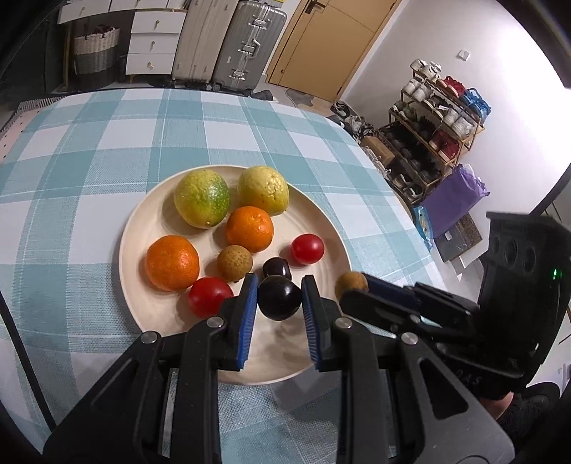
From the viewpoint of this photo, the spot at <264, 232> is 189 millimetres away.
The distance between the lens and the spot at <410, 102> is 1419 millimetres.
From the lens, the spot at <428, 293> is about 135 millimetres away.
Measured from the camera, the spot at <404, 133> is 1549 millimetres away.
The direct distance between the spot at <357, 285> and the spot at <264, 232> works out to 92 millimetres.
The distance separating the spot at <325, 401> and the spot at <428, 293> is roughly 129 millimetres.
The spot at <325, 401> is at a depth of 146 millimetres.
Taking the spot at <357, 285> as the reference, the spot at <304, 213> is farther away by 121 millimetres.
